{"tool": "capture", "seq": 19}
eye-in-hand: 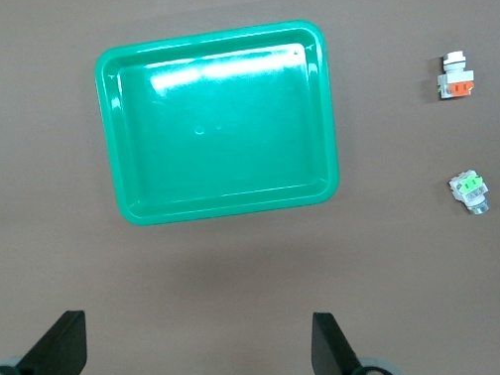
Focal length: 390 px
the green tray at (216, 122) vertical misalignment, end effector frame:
up by 4.2 in
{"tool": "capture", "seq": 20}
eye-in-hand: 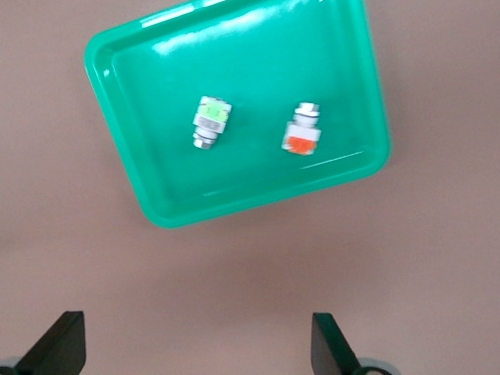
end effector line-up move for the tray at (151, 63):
left by 3.2 in and up by 6.9 in
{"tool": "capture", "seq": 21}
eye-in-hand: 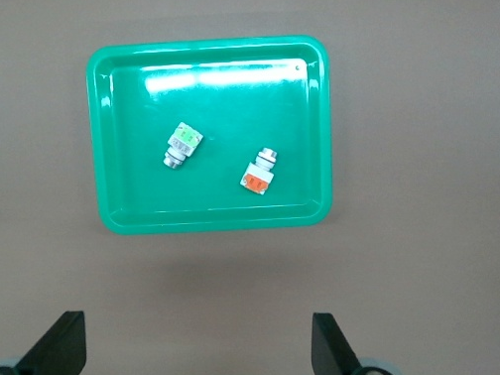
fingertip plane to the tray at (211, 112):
15.9 in
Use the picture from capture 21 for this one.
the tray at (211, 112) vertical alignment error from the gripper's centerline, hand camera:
up by 4.7 in
